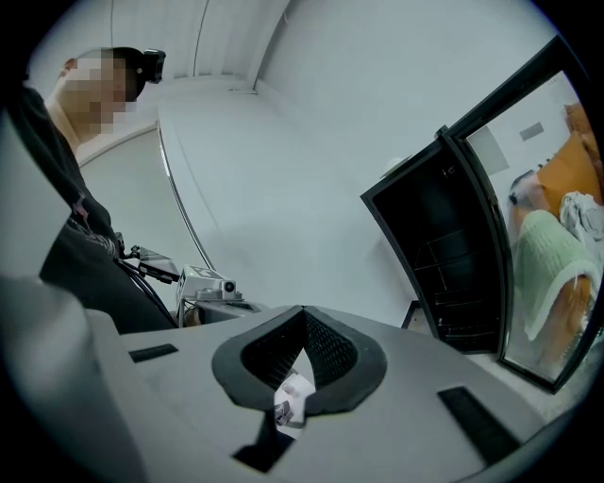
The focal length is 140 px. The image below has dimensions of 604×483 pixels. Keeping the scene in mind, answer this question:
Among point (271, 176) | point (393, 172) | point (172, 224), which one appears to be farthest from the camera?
point (271, 176)

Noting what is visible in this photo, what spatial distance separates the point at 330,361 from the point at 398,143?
1002mm

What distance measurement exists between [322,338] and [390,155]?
986mm

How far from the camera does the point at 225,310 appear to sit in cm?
14.0

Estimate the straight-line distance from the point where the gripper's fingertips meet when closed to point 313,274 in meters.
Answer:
0.642

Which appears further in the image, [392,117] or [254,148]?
[254,148]

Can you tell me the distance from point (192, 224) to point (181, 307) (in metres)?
0.547

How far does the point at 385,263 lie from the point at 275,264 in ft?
2.555

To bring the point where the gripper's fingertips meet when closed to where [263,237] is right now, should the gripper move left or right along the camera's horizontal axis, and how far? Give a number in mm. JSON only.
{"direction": "left", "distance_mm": 190}

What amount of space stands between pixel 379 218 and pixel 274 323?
53.5 centimetres

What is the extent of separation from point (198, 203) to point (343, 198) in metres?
0.880

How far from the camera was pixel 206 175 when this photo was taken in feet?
2.141

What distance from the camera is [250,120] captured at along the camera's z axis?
919 millimetres

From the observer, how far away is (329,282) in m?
0.751

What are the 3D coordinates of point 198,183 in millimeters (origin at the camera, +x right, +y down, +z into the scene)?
(-556, -291, 625)

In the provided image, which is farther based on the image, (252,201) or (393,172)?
(252,201)

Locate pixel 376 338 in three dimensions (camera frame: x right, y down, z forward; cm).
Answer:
(3.7, 5.1, 6.0)

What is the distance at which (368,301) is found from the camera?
2.658 feet

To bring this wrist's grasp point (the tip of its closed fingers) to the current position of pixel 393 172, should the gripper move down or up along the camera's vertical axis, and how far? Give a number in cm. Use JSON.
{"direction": "up", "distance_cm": 27.1}

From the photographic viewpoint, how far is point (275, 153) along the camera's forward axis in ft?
2.895

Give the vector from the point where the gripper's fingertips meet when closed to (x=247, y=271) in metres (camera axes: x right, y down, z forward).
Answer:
(-0.245, 0.095, 0.502)

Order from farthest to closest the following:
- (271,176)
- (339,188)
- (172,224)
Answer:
(339,188)
(271,176)
(172,224)

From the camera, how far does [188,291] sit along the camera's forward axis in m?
0.171

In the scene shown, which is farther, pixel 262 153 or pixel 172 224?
pixel 262 153

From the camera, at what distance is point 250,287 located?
59.2 centimetres

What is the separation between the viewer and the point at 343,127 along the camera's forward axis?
0.824m

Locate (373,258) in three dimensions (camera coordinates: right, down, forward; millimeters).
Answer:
(474, 134, 912)
